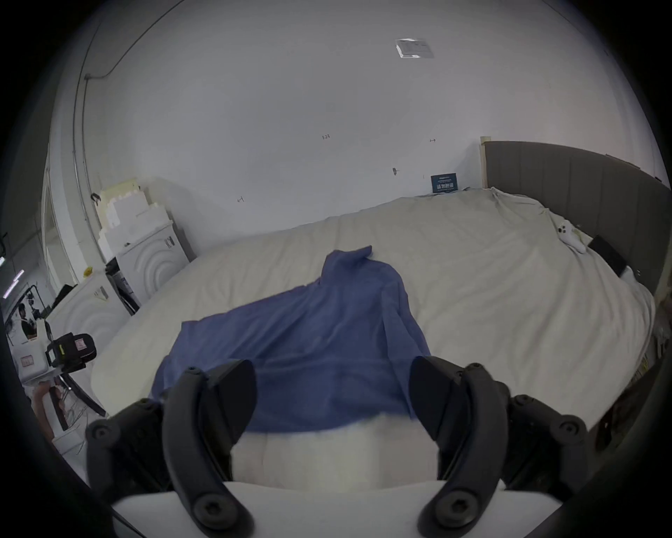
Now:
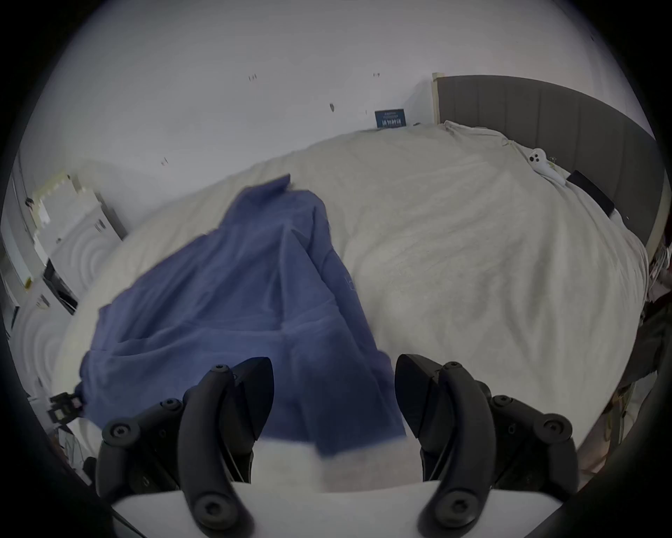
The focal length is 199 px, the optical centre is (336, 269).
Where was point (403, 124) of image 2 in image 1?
[455, 188]
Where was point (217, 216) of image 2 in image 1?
[309, 269]
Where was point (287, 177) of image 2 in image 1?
[369, 247]
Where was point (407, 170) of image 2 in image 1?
[460, 250]
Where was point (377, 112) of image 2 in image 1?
[433, 177]
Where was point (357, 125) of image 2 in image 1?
[416, 190]
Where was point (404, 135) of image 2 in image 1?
[457, 205]
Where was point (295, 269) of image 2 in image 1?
[389, 326]
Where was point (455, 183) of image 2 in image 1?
[494, 264]
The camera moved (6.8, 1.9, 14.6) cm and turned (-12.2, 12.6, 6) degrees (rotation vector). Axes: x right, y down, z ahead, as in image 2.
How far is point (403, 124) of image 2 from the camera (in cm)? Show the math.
Match in image 1: (455, 188)
Lens distortion: too large to triangulate
Depth ≈ 89.4 cm
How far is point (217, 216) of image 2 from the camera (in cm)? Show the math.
Match in image 1: (309, 269)
Lens distortion: too large to triangulate
Depth ≈ 41.2 cm
